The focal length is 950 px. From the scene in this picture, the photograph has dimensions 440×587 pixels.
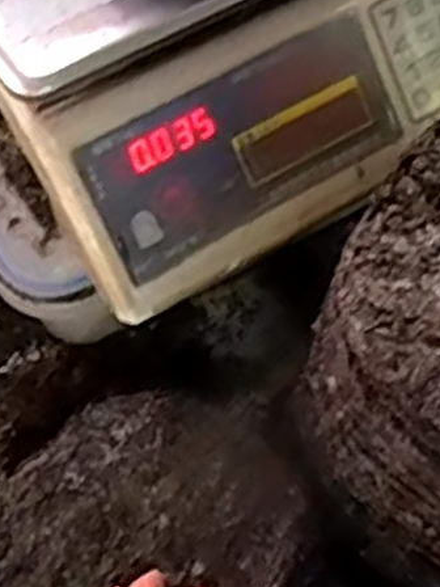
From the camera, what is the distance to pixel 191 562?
539 millimetres

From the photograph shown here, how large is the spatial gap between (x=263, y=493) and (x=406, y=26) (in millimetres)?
278

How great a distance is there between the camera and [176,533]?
1.789 ft

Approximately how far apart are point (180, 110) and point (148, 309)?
4.32 inches

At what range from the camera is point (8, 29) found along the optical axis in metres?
0.464

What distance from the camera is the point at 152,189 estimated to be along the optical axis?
507 millimetres

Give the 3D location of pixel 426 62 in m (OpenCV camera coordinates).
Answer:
(0.121, -0.136, 0.545)

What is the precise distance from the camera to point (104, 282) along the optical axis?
0.507 metres

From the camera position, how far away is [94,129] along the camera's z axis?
48.7 cm

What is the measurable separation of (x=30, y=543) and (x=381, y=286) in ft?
0.853

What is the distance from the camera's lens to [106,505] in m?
0.551

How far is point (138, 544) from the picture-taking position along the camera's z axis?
54.5cm

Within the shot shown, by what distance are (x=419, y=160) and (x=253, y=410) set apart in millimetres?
296

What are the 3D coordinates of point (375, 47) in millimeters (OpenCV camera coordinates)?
(90, -142, 536)

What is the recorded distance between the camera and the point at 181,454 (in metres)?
0.556

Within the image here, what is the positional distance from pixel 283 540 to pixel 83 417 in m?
0.140

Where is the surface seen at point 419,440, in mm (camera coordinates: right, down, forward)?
(84, 61, 406)

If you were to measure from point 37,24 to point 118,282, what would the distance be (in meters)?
0.141
